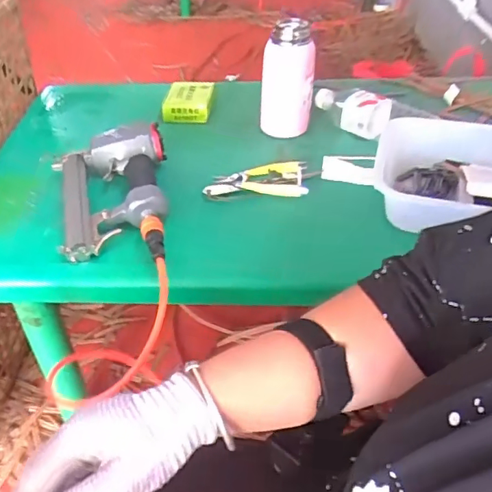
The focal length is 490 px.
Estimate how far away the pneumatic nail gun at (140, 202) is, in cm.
67.0
